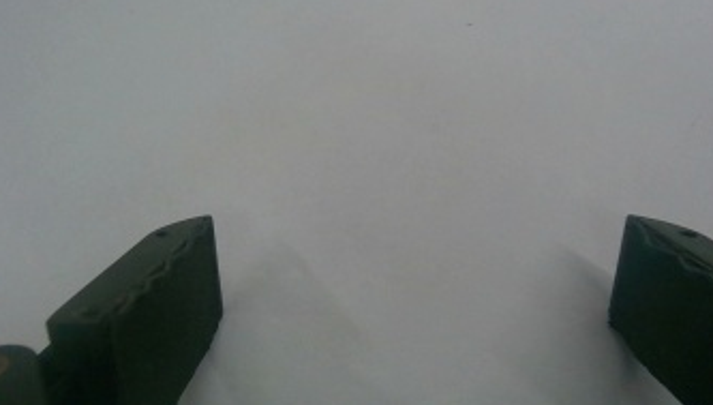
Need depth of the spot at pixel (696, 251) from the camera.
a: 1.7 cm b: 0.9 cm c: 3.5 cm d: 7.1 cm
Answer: d
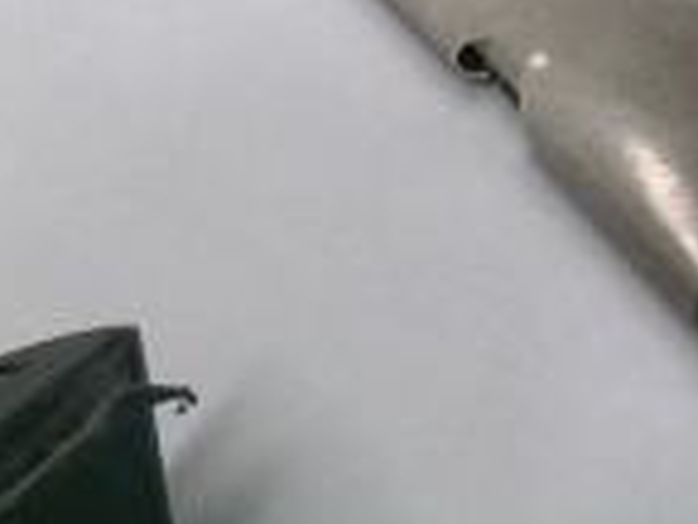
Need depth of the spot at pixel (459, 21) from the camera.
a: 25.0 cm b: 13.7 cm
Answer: b
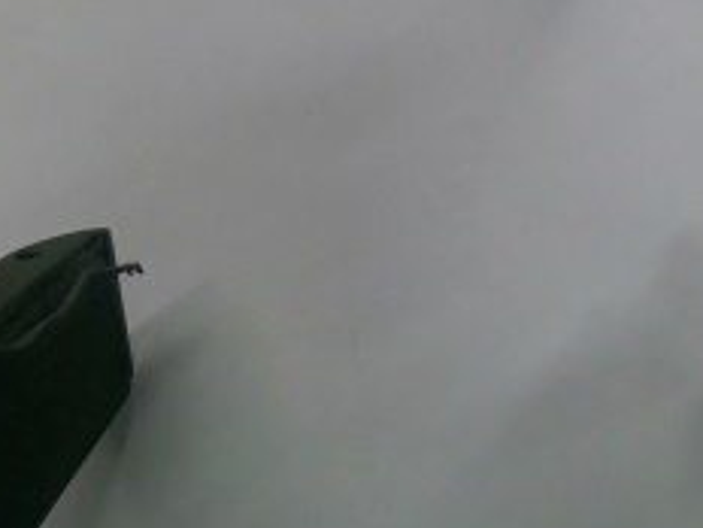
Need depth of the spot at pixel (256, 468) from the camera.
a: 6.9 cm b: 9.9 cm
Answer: b
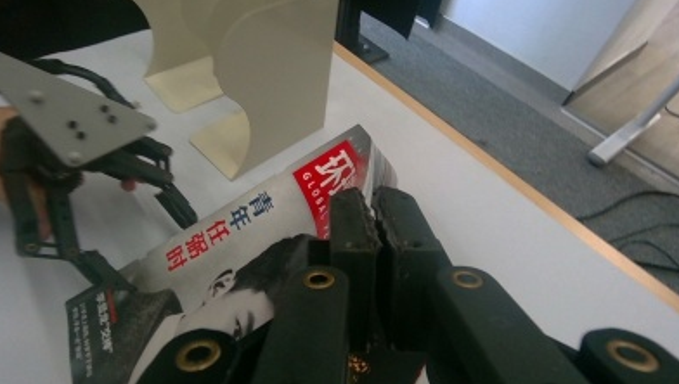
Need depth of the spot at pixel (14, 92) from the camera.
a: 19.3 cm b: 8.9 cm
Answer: a
